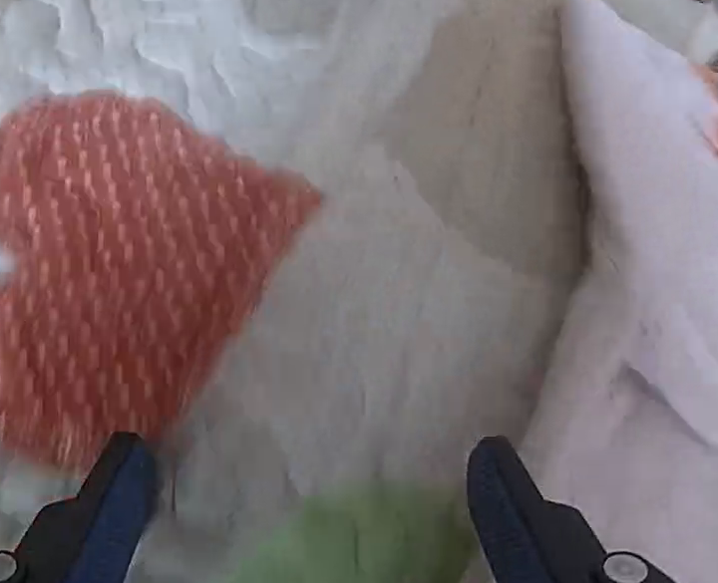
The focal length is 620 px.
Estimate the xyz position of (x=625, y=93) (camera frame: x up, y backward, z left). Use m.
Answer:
(0.088, -0.249, -0.121)

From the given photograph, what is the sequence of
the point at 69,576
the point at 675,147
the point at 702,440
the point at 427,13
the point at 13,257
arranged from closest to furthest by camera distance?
the point at 69,576 → the point at 13,257 → the point at 702,440 → the point at 427,13 → the point at 675,147

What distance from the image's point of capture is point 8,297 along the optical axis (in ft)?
0.39

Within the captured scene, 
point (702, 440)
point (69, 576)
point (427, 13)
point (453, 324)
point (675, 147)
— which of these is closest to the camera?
point (69, 576)

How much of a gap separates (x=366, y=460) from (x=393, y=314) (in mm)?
39

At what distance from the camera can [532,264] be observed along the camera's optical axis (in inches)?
7.39

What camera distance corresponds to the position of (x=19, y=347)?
0.376 ft

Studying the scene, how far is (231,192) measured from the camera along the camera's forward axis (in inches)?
5.90

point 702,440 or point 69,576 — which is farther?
point 702,440

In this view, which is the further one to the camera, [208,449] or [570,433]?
[570,433]

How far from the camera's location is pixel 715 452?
0.19 m

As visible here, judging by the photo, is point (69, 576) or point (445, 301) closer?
point (69, 576)

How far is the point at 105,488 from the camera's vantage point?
0.09 metres

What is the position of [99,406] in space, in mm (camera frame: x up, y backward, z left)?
(-24, -117, 53)

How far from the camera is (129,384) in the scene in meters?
0.12

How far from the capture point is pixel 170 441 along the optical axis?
120mm

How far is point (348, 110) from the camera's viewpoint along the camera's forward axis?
0.579ft

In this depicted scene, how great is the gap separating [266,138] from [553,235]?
0.327 feet

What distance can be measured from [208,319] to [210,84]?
70mm

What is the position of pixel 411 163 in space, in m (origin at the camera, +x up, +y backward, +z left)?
(0.037, -0.179, -0.016)

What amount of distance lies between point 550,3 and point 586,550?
0.845 ft

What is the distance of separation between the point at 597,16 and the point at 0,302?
257 mm

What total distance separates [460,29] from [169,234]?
14.3 centimetres
